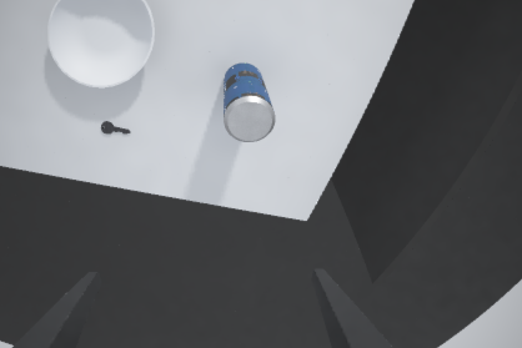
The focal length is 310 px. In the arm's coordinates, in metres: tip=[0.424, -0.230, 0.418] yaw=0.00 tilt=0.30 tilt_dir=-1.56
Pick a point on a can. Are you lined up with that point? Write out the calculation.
Can: pixel (246, 104)
Where the gripper would land: (218, 45)
Gap right in the image ≈ 0.029 m
Gap up in the image ≈ -0.031 m
Image right, in the arm's axes = (cos(yaw), sin(yaw)) = (cos(0.00), sin(0.00)) = (1.000, 0.000)
Image up, in the arm's axes = (-sin(yaw), cos(yaw)) = (0.000, 1.000)
Move = gap right * image right + gap up * image up = 0.029 * (1.000, 0.000) + (-0.031) * (0.000, 1.000) = (0.029, -0.031) m
Target = tip + move = (0.424, -0.230) + (0.029, -0.031) = (0.453, -0.261) m
Length of the move = sqrt(0.029^2 + (-0.031)^2) = 0.042 m
Lined up (within 0.02 m)? 0.042 >= 0.02, so no
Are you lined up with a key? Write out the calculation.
Key: pixel (111, 129)
Where the gripper would land: (218, 45)
Gap right in the image ≈ -0.168 m
Gap up in the image ≈ -0.116 m
Image right, in the arm's axes = (cos(yaw), sin(yaw)) = (cos(0.00), sin(0.00)) = (1.000, 0.000)
Image up, in the arm's axes = (-sin(yaw), cos(yaw)) = (0.000, 1.000)
Move = gap right * image right + gap up * image up = -0.168 * (1.000, 0.000) + (-0.116) * (0.000, 1.000) = (-0.168, -0.116) m
Target = tip + move = (0.424, -0.230) + (-0.168, -0.116) = (0.256, -0.346) m
Length of the move = sqrt((-0.168)^2 + (-0.116)^2) = 0.204 m
Lined up (within 0.02 m)? 0.204 >= 0.02, so no
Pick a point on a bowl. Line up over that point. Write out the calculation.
Bowl: pixel (100, 33)
Where the gripper would land: (218, 45)
Gap right in the image ≈ -0.157 m
Gap up in the image ≈ 0.034 m
Image right, in the arm's axes = (cos(yaw), sin(yaw)) = (cos(0.00), sin(0.00)) = (1.000, 0.000)
Image up, in the arm's axes = (-sin(yaw), cos(yaw)) = (0.000, 1.000)
Move = gap right * image right + gap up * image up = -0.157 * (1.000, 0.000) + 0.034 * (0.000, 1.000) = (-0.157, 0.034) m
Target = tip + move = (0.424, -0.230) + (-0.157, 0.034) = (0.267, -0.196) m
Length of the move = sqrt((-0.157)^2 + 0.034^2) = 0.161 m
Lined up to begin with (within 0.02 m)? 0.161 >= 0.02, so no
